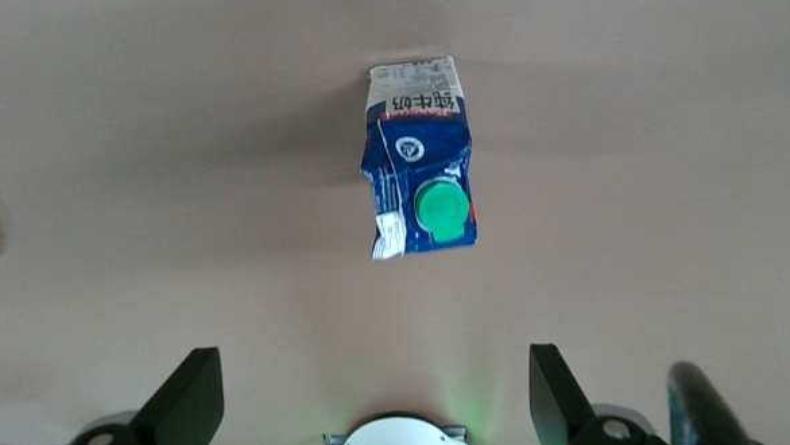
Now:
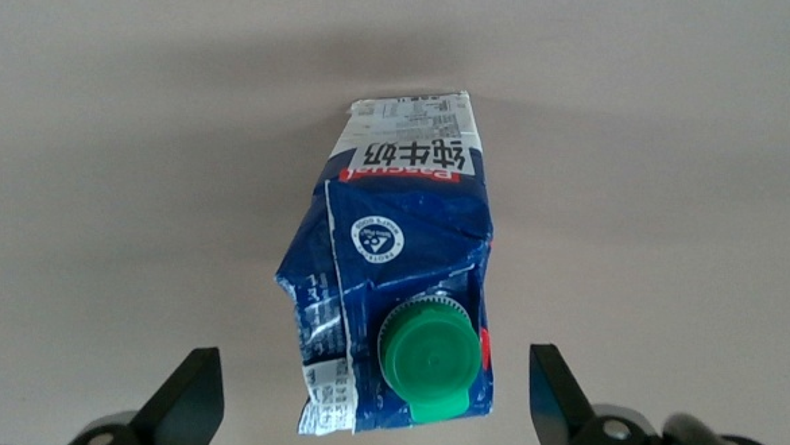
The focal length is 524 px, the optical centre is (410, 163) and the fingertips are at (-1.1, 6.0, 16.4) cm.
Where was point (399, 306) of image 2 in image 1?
[424, 183]
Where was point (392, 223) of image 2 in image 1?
[417, 140]
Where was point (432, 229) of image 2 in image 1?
[438, 142]
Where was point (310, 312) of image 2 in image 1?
[379, 186]
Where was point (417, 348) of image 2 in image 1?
[435, 204]
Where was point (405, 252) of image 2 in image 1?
[425, 155]
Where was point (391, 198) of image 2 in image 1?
[414, 127]
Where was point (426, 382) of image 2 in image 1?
[441, 221]
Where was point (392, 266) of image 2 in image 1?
[420, 161]
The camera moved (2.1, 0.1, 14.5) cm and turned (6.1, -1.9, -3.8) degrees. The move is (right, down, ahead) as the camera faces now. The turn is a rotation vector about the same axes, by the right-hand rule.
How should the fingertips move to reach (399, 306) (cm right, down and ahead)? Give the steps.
In image 1: (424, 183)
Lens distortion: small
With the camera's turn undone = (424, 183) rotated by (-6.1, 1.9, 3.8) degrees = (438, 241)
Parallax in y = 241 - 306 = -65 px
Pixels from centre = 241 - 163 = 78 px
Depth = (focal length * move down - pixels from centre * move ahead) / parallax = (524 * 0.1 - 78 * 14.5) / (-65) = (52.4 - 1131) / (-65) = -1078.6 / (-65) = 16.6 cm
Right of the camera = (x - centre x) * depth / focal length = (399 - 410) * 16.6 / 524 = -0.3 cm
Down from the camera = (y - centre y) * depth / focal length = (306 - 163) * 16.6 / 524 = 4.5 cm
Offset = (right, down, depth) - fingertips = (-0.3, 4.5, 16.6) - (-1.1, 6.0, 16.4) = (0.8, -1.5, 0.2) cm
Between the fingers? maybe
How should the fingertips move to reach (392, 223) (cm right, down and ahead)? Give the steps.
In image 1: (417, 140)
Lens distortion: small
With the camera's turn undone = (417, 140) rotated by (-6.1, 1.9, 3.8) degrees = (434, 197)
Parallax in x = 434 - 392 = 42 px
Pixels from centre = 434 - 410 = 24 px
Depth = (focal length * move right - pixels from centre * move ahead) / parallax = (524 * 2.1 - 24 * 14.5) / 42 = (1100.4 - 348) / 42 = 752.4 / 42 = 17.9 cm
Right of the camera = (x - centre x) * depth / focal length = (392 - 410) * 17.9 / 524 = -0.6 cm
Down from the camera = (y - centre y) * depth / focal length = (223 - 163) * 17.9 / 524 = 2.0 cm
Offset = (right, down, depth) - fingertips = (-0.6, 2.0, 17.9) - (-1.1, 6.0, 16.4) = (0.5, -4.0, 1.5) cm
Between the fingers? no
